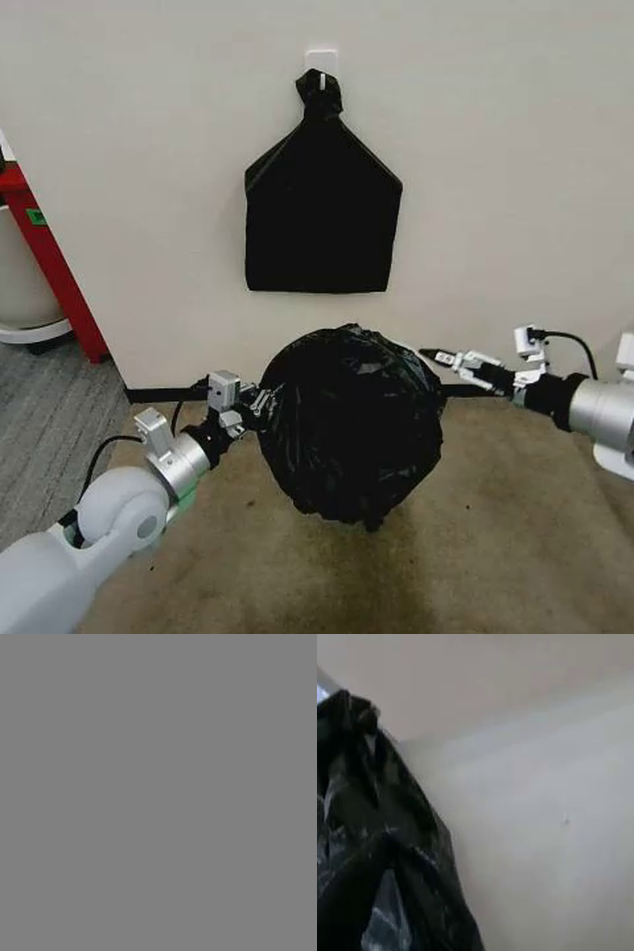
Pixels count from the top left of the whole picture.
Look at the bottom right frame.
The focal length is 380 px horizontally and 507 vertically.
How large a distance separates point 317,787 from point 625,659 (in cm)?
43.6

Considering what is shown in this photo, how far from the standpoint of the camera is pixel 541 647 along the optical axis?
0.517 m

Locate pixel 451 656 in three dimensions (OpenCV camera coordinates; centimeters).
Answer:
(-3.6, -15.7, 60.2)

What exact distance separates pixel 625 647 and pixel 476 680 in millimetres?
242

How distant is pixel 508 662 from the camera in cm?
56.3

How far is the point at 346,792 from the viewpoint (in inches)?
5.35

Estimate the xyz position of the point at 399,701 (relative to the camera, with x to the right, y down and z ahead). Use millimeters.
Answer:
(-146, -131, 757)

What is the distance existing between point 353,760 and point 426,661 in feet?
1.685

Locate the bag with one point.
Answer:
[374, 903]

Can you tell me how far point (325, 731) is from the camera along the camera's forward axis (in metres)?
0.151

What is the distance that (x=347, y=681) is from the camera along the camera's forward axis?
2.538ft

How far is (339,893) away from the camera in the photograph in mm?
94

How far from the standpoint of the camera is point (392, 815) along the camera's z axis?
13.5 centimetres

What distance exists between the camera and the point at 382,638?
638 mm
